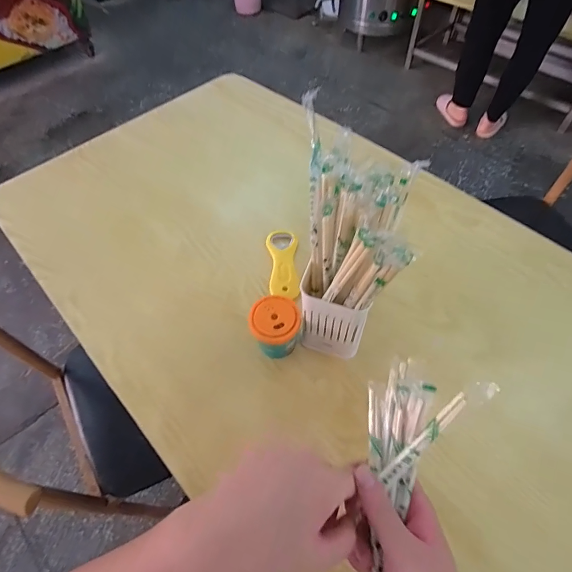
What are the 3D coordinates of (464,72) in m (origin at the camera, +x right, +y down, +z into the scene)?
(0.799, -0.955, 1.661)

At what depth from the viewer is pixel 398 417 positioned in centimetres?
30.9

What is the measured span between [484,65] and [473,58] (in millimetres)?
56

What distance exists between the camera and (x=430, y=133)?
5.818ft

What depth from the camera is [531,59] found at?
4.939ft

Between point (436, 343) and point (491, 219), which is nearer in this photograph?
point (436, 343)

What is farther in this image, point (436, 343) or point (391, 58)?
point (391, 58)

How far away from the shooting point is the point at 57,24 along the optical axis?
1961 mm

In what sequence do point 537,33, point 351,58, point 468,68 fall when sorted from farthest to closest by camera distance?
point 351,58
point 468,68
point 537,33

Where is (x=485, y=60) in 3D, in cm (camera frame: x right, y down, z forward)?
(85.5, -96.8, 159.5)

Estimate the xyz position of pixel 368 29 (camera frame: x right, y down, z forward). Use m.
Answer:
(0.469, -1.448, 2.100)

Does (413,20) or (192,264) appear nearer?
(192,264)

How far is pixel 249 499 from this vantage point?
25.7cm

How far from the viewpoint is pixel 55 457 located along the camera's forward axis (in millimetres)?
1093

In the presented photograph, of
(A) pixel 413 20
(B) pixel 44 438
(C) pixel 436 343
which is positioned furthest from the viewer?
(A) pixel 413 20

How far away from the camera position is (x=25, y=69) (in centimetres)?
203.4

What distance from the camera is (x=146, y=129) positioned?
0.721 metres

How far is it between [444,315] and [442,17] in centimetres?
233.9

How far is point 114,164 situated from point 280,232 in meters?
0.327

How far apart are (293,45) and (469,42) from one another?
1.039 metres

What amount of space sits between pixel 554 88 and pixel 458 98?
0.409 meters

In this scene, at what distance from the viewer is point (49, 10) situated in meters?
1.904

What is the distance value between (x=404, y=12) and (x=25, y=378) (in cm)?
242.0
